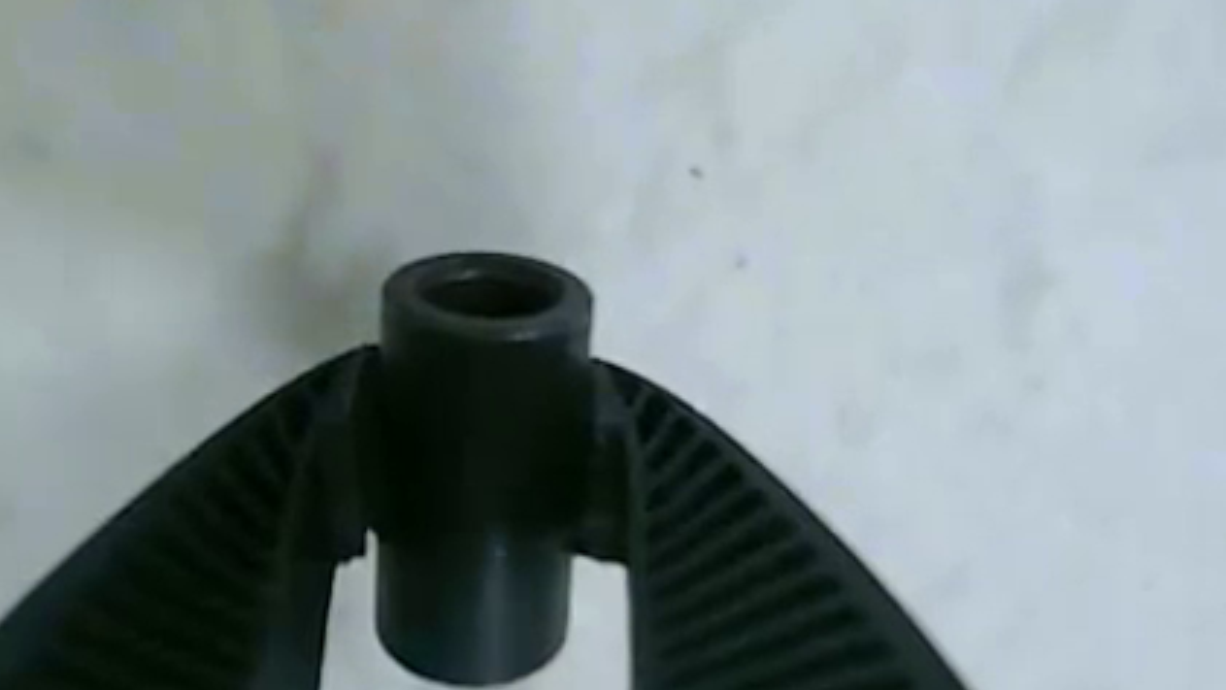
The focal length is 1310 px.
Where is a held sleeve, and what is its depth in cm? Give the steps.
Pixel: (484, 502)
Endpoints: (486, 686), (498, 255)
Apparent span = sqrt((498 - 486)^2 + (686 - 255)^2) = 431 px
Real span: about 4.0 cm
Depth = focal length * real span / apparent span = 1310 * 4.0 / 431 = 12.2 cm
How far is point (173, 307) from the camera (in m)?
0.138
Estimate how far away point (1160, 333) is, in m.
0.144
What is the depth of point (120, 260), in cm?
13.7
